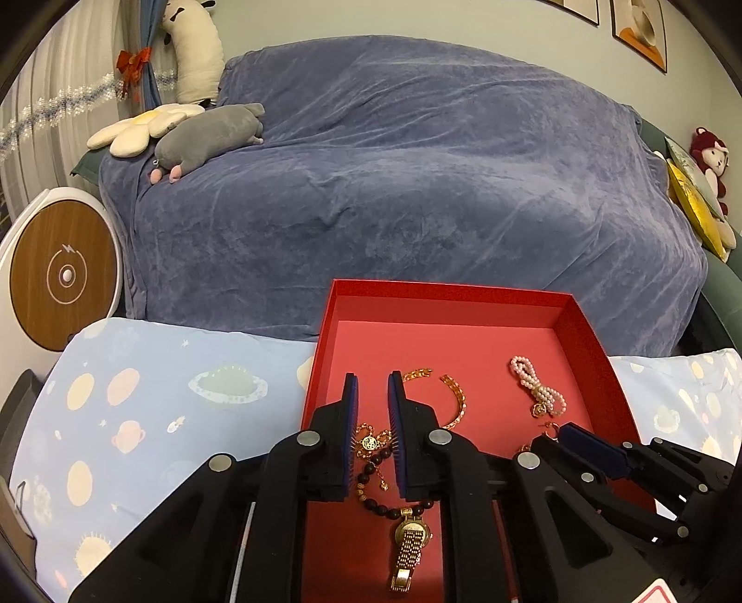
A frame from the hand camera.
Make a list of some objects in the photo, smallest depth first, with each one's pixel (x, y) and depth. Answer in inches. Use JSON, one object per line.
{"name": "dark bead bracelet", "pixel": [370, 504], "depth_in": 6.0}
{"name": "pearl bracelet", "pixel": [549, 400], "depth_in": 7.8}
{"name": "gold bracelet", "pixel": [455, 387], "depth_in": 8.7}
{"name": "red box", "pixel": [371, 330], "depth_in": 10.5}
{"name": "gray plush toy", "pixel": [200, 138], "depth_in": 26.2}

